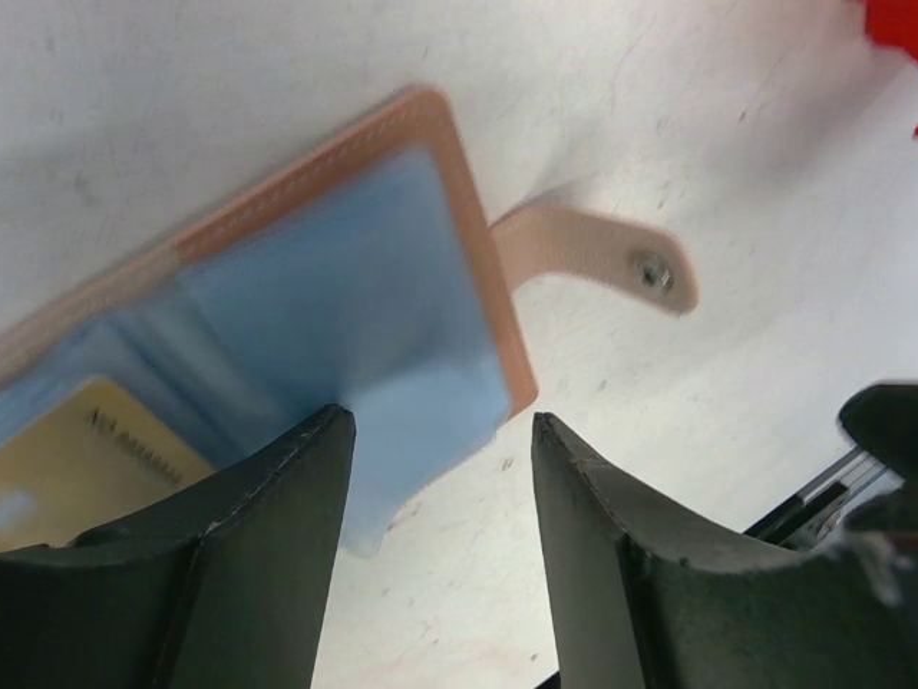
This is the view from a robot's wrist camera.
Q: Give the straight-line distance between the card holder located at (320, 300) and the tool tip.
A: roughly 4.0 cm
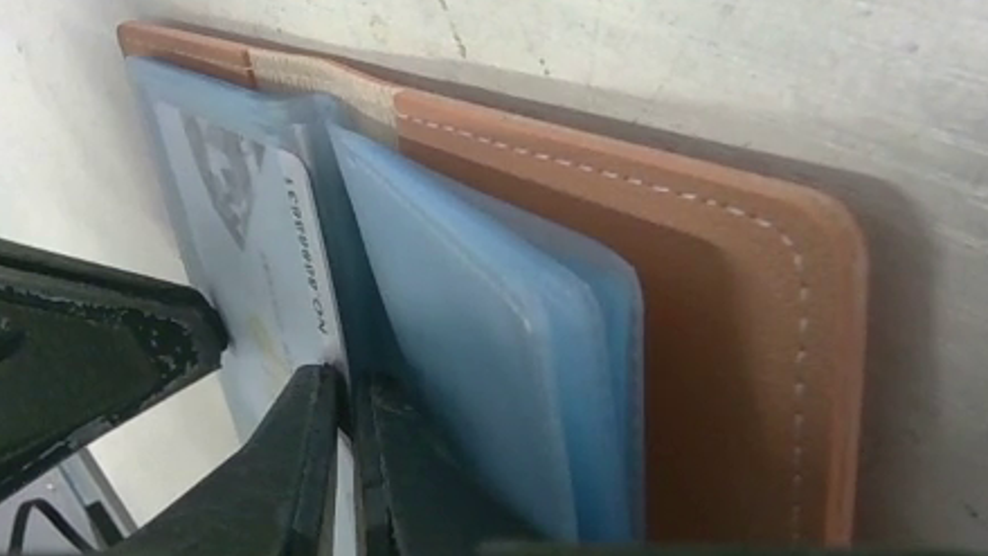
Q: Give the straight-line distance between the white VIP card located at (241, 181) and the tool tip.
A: roughly 3.7 cm
